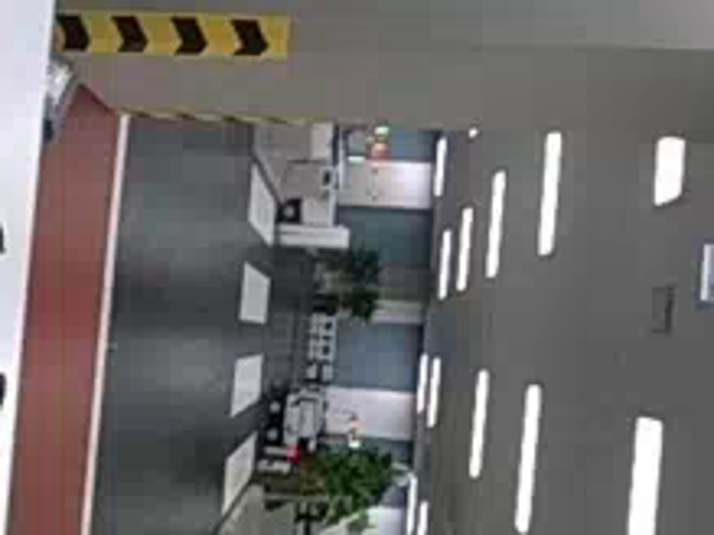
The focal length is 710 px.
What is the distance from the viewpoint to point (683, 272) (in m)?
3.857

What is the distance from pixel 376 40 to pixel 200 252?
301.2cm

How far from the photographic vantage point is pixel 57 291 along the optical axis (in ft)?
8.495

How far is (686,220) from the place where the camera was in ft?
12.796

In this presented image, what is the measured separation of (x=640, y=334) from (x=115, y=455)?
3013mm

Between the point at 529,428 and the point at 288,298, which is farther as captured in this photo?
the point at 288,298

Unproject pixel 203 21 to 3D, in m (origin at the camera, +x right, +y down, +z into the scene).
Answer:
(-0.469, -0.747, 2.145)

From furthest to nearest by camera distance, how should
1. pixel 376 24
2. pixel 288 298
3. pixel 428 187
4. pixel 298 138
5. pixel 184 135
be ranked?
pixel 428 187
pixel 288 298
pixel 298 138
pixel 184 135
pixel 376 24

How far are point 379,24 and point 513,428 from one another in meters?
5.587

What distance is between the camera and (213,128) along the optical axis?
499.5 centimetres

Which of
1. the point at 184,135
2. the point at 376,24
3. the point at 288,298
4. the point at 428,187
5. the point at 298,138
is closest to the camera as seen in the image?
the point at 376,24

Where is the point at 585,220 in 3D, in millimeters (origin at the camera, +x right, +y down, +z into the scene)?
(1650, -339, 5581)

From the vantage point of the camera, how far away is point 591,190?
5.486 metres

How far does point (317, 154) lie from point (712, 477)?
601.1cm

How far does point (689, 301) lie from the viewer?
148.27 inches

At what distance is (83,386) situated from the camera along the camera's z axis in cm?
290.1

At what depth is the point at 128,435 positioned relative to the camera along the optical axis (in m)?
3.535

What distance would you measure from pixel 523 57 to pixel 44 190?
1.634 meters

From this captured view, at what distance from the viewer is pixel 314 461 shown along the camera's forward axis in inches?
353.68

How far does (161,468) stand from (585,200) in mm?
3651

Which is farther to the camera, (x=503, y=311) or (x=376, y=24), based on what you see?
(x=503, y=311)

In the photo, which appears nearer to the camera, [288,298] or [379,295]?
[288,298]

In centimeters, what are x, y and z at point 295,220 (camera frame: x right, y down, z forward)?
(-83.4, -60.9, 925.7)
